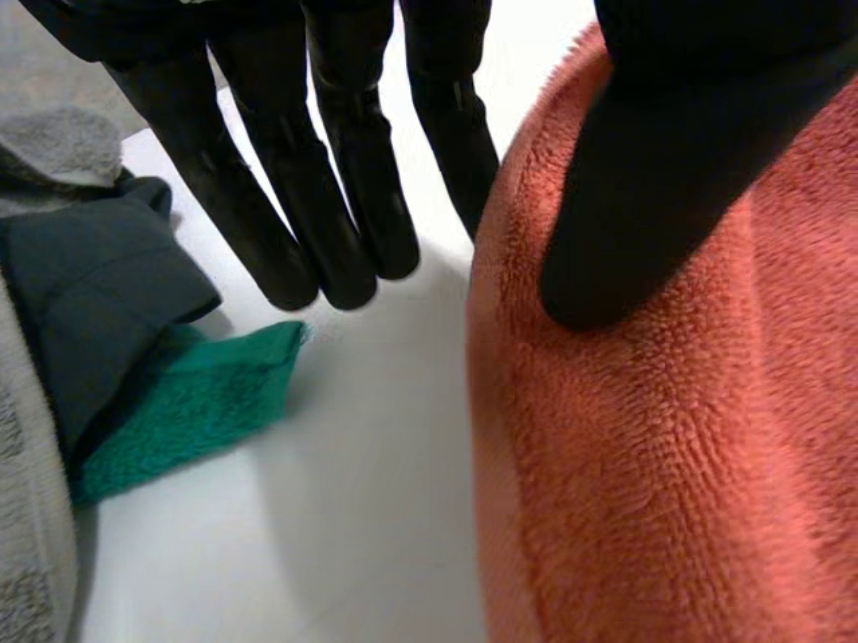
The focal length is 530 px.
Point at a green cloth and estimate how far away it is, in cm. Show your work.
Pixel: (187, 401)
Edges: (87, 435), (302, 345)
Size in the image = √((302 - 87)² + (435 - 345)²) = 233 px
Real size ≈ 7.4 cm
Distance from the camera = focal length × real size / size in the image = 530 × 7.4 / 233 = 16.8 cm
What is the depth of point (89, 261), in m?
0.18
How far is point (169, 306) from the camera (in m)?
0.18
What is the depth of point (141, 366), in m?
0.18
